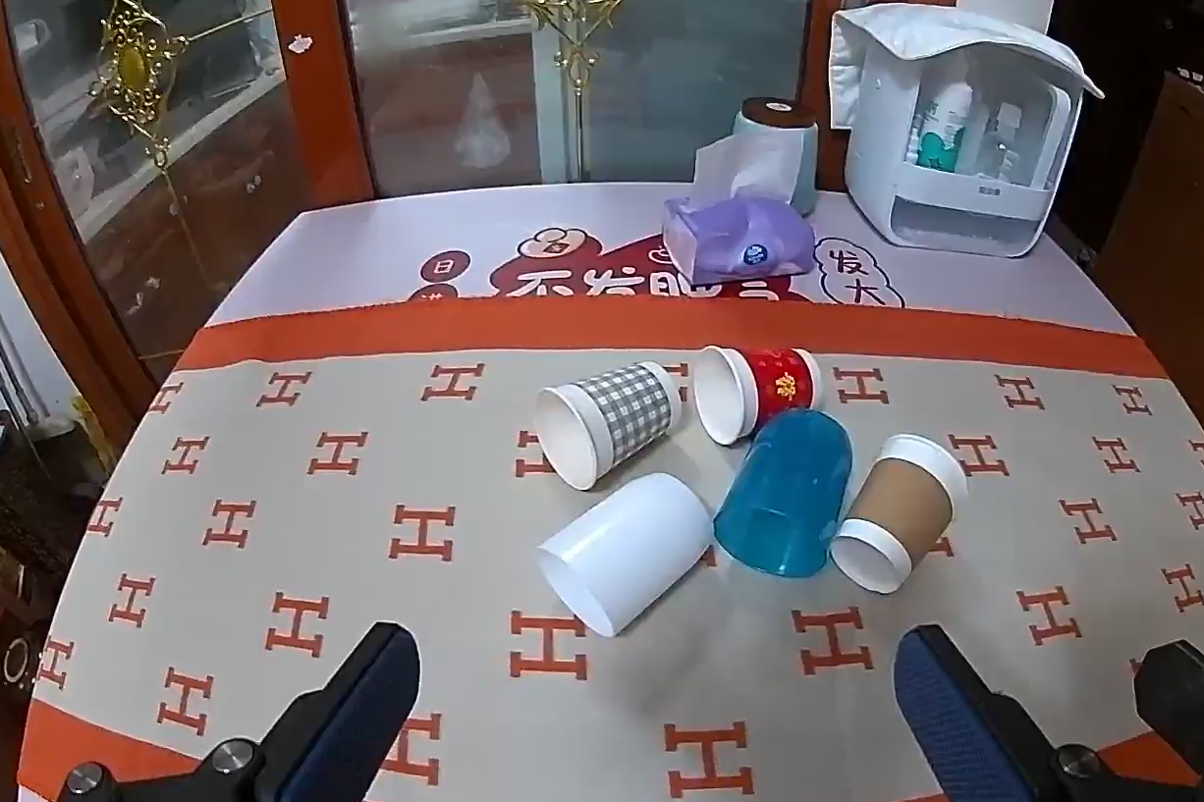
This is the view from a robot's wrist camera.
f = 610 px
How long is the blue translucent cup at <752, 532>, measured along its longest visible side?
10.8 centimetres

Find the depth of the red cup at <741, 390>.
39.8 centimetres

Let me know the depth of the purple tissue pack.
55.5 centimetres

